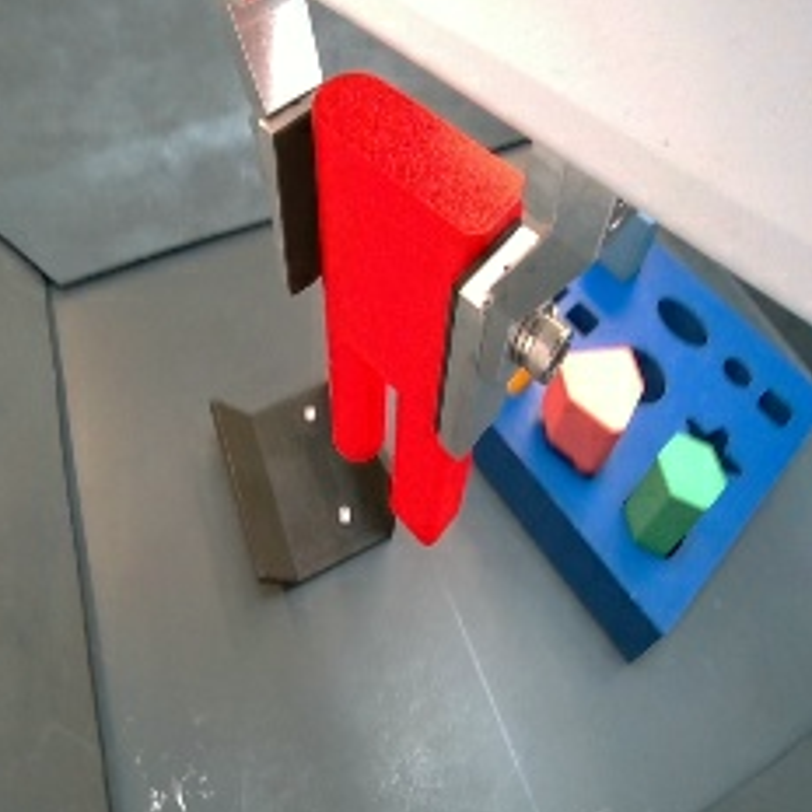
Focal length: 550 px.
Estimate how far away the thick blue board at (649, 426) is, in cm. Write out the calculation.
Physical span ≈ 23.6 cm
Endpoints: (539, 544), (747, 322)
Span in the image = √((747 − 539)² + (544 − 322)²) = 304 px
Distance from the camera = focal length × physical span / span in the image = 550 × 23.6 / 304 = 42.7 cm
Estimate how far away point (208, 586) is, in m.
0.403
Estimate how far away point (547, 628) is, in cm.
39.6
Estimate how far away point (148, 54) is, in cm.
50.8
